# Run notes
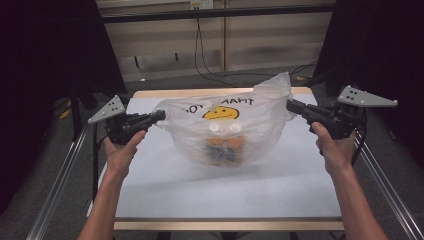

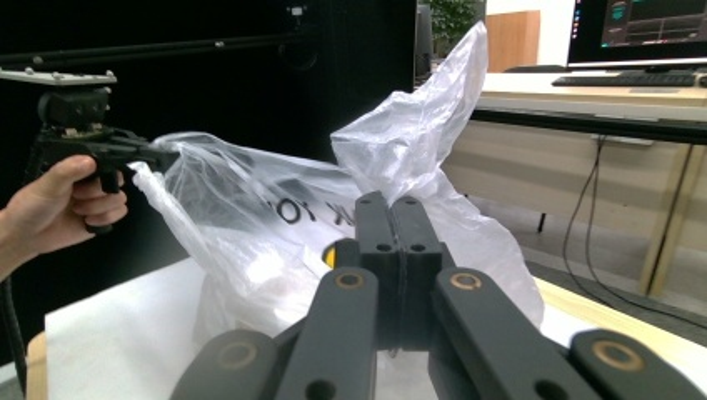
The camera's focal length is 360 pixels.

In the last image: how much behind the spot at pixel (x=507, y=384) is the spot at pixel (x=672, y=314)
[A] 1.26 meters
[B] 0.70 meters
[A]
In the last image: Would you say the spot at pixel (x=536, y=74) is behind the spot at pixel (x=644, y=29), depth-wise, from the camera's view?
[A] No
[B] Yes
[B]
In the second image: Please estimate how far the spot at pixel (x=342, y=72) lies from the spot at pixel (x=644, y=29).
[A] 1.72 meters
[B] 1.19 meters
[B]
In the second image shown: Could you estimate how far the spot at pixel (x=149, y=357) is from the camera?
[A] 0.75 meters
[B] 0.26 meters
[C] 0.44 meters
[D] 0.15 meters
[C]
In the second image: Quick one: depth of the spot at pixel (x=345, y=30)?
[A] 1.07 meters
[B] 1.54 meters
[B]
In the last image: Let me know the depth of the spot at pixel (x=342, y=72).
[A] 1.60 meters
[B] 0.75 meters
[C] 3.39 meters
[A]
